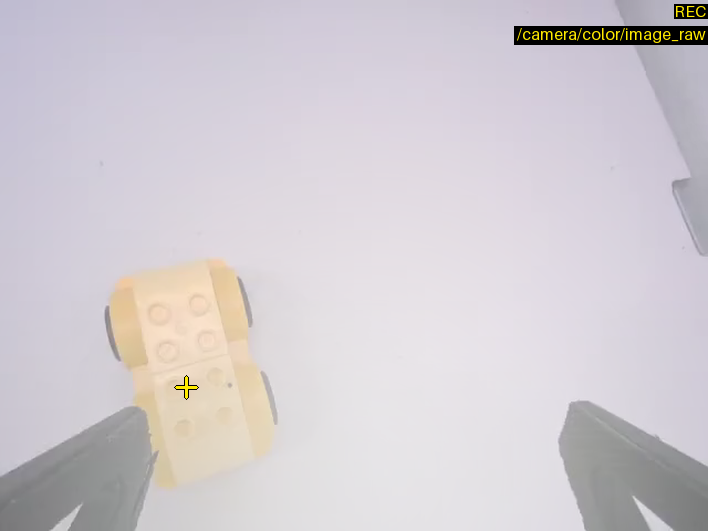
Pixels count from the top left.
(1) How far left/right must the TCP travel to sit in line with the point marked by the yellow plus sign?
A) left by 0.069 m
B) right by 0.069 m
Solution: A
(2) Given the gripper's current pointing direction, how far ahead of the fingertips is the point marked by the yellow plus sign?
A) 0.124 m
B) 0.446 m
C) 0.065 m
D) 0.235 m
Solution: C
